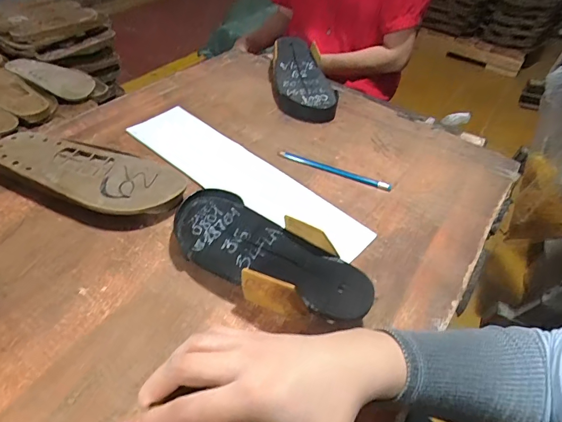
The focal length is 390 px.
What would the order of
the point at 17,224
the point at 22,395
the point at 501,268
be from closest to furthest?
1. the point at 22,395
2. the point at 17,224
3. the point at 501,268

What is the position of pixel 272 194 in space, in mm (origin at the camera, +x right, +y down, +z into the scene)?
(-13, -25, 578)

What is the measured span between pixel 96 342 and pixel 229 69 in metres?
0.58

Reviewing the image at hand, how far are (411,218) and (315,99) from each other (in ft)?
0.90

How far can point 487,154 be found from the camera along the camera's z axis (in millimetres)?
655

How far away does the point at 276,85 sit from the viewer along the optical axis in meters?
0.71

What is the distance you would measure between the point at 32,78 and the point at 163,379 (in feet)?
2.93

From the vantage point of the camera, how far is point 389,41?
104.0cm

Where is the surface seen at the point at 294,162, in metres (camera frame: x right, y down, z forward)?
(0.019, -0.072, 0.575)

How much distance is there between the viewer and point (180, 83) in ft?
2.38

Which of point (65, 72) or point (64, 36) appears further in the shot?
point (64, 36)

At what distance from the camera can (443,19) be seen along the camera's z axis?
2343 mm

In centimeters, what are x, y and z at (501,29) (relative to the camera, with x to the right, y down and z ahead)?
(131.6, -108.1, 230.6)

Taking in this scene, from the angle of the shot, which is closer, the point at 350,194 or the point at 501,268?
the point at 350,194

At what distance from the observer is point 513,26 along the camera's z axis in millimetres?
2248

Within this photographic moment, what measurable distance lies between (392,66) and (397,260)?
2.432 feet

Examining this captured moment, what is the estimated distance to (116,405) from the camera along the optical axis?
12.87 inches

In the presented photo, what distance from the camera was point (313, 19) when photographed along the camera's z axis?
3.330 feet

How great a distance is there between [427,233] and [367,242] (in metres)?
0.09

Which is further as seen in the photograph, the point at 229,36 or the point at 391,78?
the point at 229,36

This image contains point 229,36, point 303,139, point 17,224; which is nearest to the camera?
point 17,224

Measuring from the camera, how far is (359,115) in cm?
71.9

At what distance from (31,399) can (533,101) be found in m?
2.25
